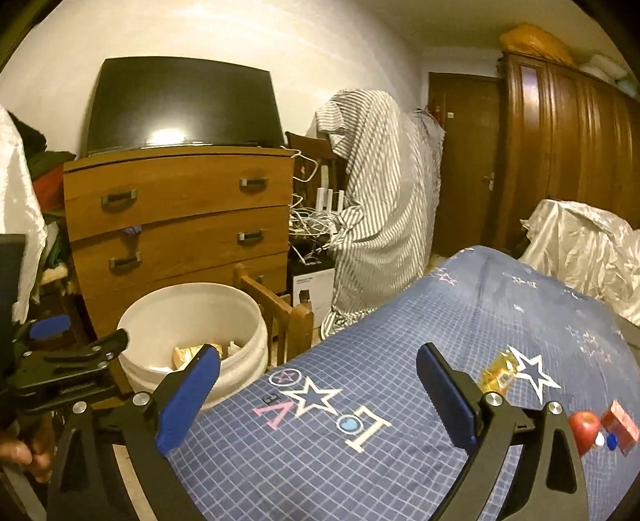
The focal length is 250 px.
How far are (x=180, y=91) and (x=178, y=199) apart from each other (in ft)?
1.812

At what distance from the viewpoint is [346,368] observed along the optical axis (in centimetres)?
32.5

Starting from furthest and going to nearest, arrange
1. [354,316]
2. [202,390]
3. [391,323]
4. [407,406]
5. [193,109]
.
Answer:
[354,316], [193,109], [391,323], [407,406], [202,390]

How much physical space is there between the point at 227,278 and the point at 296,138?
87.5 cm

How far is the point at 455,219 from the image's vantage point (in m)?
2.381

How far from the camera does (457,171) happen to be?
7.402 feet

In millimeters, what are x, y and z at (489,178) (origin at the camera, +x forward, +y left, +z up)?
(2038, -1705, 847)

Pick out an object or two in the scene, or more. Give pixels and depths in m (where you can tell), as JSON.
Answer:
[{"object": "dark wardrobe", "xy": [565, 150]}, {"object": "blue bedspread", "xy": [360, 467], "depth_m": 0.183}, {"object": "bucket", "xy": [187, 298], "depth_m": 0.444}, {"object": "red box", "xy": [620, 422]}, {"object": "wooden bed frame post", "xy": [294, 319], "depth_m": 0.400}, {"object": "blue cap", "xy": [613, 442]}]

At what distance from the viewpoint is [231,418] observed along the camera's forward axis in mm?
221

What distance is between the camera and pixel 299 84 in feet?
4.116

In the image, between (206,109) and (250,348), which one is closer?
(250,348)

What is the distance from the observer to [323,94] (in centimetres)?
140.2

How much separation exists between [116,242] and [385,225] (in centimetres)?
123.6

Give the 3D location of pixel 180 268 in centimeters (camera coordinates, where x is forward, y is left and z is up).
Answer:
(71.8, 44.2, -1.9)

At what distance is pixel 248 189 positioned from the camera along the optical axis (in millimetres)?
805

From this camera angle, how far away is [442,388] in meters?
0.083

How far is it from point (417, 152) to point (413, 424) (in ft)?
6.072

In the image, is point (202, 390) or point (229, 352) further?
point (229, 352)
